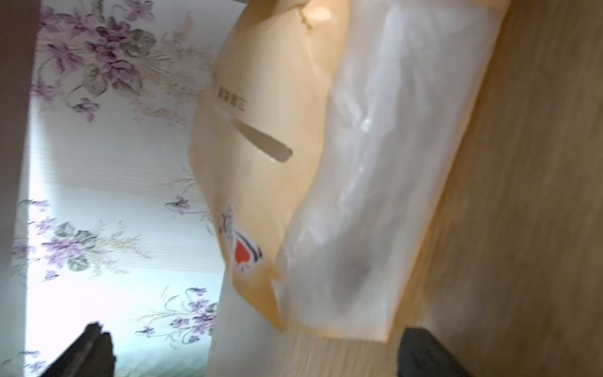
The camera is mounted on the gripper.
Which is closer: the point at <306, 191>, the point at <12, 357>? the point at <306, 191>
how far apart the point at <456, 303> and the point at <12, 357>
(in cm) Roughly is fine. 54 cm
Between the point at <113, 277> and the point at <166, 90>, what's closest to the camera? the point at <166, 90>
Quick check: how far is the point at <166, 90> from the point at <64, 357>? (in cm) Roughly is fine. 26 cm
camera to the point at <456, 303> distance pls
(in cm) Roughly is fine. 11 cm
